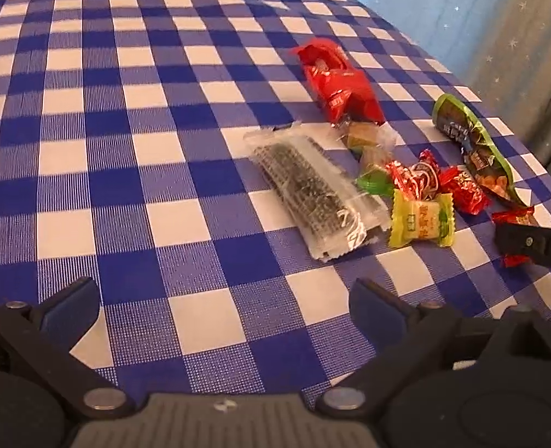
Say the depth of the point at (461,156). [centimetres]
About 30.4 centimetres.
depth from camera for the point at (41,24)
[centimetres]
About 28.5 centimetres.
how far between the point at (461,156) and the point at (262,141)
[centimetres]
About 17.0 centimetres.
